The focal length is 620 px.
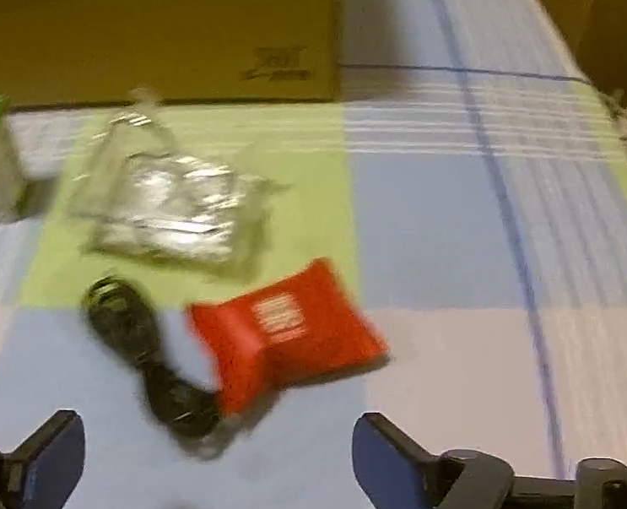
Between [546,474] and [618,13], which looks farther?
[618,13]

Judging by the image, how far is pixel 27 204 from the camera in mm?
293

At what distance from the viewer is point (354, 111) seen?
34.2 cm

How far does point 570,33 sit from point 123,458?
89.1cm

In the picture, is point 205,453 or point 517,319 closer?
point 205,453

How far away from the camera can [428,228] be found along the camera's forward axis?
0.288 metres

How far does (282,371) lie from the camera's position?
0.225m

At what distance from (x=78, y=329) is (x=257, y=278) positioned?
0.256 ft

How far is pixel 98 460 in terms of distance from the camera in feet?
0.692

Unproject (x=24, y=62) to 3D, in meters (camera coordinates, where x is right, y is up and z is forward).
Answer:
(-0.157, 0.109, 0.314)

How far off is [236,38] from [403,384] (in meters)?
0.191

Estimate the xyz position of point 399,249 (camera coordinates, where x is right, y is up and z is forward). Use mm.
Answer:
(38, 2, 280)

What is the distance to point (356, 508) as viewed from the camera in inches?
8.05

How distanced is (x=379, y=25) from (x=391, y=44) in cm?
2.3

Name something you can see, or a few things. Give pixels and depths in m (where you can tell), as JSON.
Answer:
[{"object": "red pouch", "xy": [287, 335], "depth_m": 0.222}, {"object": "cable", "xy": [152, 356]}]

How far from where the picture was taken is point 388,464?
11.0cm

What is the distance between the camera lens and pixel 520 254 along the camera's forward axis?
11.03 inches

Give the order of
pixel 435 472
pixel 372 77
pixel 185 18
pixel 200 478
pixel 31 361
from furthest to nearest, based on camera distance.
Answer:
pixel 372 77
pixel 185 18
pixel 31 361
pixel 200 478
pixel 435 472
